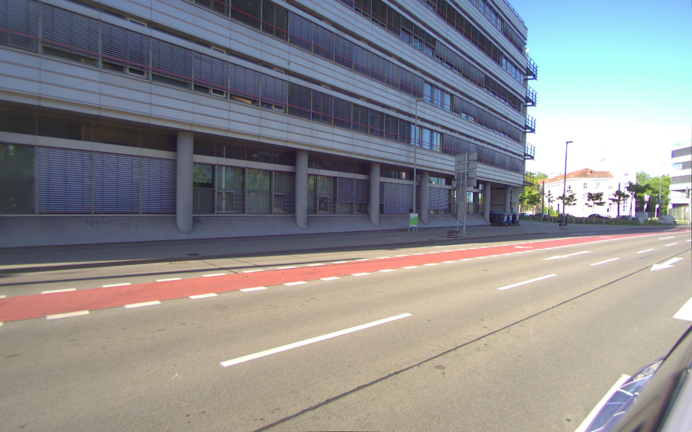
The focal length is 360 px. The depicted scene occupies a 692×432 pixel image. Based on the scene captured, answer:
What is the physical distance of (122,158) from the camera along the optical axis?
43.3 feet

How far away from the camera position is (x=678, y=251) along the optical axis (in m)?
14.9

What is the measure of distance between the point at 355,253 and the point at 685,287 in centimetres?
880

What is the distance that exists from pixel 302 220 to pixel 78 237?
371 inches

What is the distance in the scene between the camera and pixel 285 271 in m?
9.23

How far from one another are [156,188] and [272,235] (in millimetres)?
5323

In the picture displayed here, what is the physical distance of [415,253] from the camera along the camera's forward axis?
44.9ft

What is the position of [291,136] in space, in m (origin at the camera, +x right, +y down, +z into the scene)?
(-2.39, -3.48, 17.12)

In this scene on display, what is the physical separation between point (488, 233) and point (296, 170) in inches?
546

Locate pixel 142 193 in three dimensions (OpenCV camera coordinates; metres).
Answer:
(-7.63, -0.67, 13.71)

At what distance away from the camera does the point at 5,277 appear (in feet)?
26.5

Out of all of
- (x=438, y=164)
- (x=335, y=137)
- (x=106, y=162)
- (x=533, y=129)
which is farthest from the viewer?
(x=533, y=129)

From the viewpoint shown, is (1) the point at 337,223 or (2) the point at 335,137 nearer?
(2) the point at 335,137

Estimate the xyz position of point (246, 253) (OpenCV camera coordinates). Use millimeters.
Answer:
(-3355, 1408, 12642)

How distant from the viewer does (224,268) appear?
9685mm

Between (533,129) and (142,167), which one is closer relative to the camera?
(142,167)

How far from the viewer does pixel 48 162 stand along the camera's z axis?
38.7ft

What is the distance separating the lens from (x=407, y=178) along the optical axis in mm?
26165

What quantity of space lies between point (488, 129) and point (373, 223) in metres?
18.0

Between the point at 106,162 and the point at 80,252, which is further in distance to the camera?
the point at 106,162

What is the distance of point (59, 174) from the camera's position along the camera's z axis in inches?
471

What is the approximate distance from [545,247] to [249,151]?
14.3m

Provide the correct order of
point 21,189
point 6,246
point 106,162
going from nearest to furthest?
1. point 6,246
2. point 21,189
3. point 106,162
